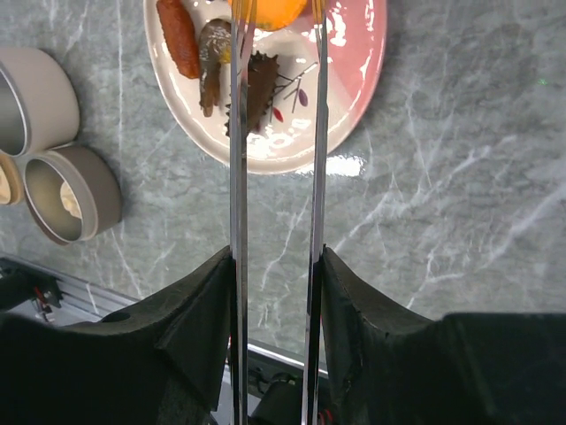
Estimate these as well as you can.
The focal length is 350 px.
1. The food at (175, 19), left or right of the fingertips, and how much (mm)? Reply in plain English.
The lateral shift required before the jaws line up with the food at (175, 19) is 86 mm left.
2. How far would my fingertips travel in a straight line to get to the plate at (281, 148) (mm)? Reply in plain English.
From the fingertips, the distance to the plate at (281, 148) comes to 154 mm.
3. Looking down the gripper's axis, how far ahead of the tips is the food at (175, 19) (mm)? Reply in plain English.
Ignoring sideways offset, the food at (175, 19) is ahead of the fingertips along the gripper's axis by 206 mm.
